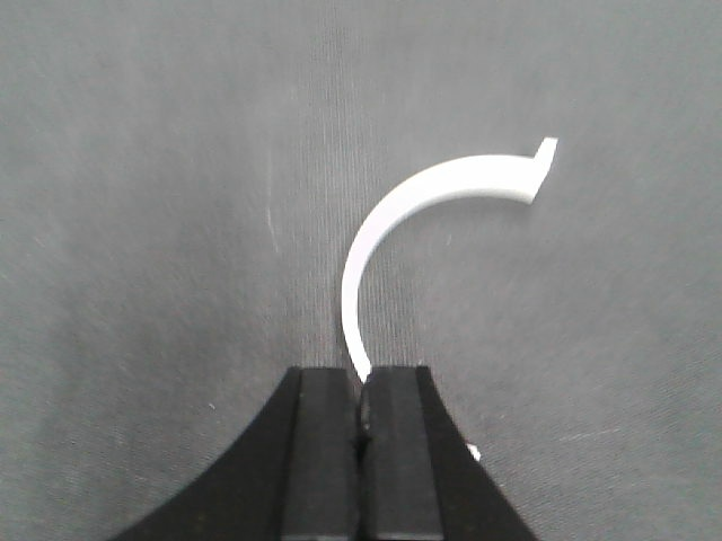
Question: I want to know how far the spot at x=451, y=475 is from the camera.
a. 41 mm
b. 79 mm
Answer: b

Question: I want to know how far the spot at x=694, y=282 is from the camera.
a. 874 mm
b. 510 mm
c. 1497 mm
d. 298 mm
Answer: d

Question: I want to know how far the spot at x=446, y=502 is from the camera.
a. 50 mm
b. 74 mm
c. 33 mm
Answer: b

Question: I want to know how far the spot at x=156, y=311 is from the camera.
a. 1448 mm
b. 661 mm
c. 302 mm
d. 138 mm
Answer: c

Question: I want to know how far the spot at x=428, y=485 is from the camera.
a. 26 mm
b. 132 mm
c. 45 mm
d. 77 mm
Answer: d

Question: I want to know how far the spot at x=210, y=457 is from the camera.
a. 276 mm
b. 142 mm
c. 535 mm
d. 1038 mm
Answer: a

